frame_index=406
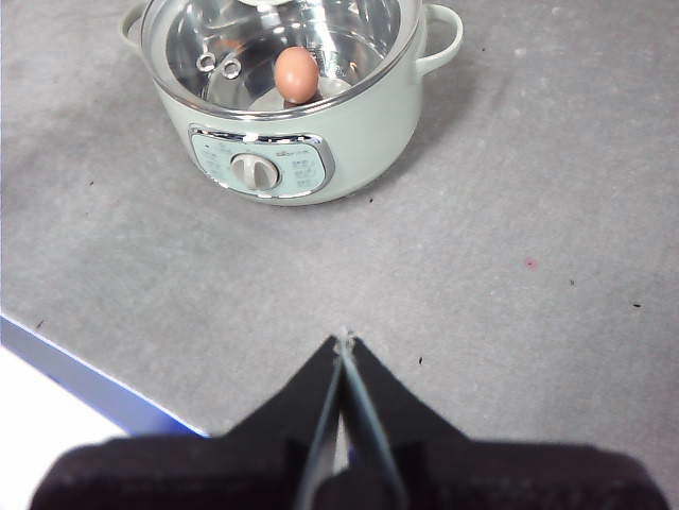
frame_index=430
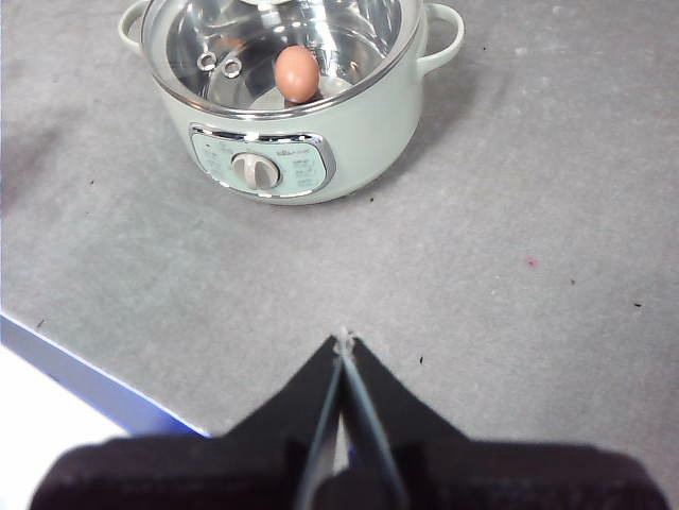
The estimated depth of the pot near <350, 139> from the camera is 390 mm.
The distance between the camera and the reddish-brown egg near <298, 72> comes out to 438 mm.
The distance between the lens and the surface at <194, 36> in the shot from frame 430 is 445 mm.
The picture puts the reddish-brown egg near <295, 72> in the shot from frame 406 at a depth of 438 mm.
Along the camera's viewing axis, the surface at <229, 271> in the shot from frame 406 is 450 mm out.
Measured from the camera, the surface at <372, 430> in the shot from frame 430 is 85 mm away.
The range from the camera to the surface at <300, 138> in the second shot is 369 mm.
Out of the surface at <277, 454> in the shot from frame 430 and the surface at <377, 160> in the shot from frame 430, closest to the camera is the surface at <277, 454> in the shot from frame 430.
